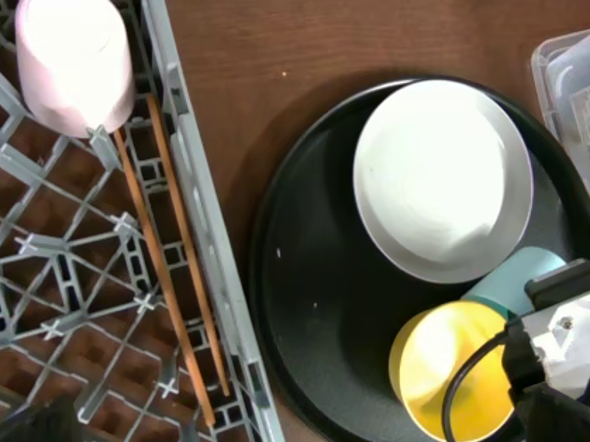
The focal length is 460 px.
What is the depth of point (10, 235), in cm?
33.1
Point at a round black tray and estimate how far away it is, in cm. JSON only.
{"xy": [335, 300], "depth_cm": 40.4}
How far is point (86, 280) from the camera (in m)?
0.343
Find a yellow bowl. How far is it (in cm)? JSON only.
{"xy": [441, 337], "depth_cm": 39.4}
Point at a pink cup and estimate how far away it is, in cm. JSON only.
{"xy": [75, 69], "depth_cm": 26.1}
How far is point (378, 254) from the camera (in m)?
0.417
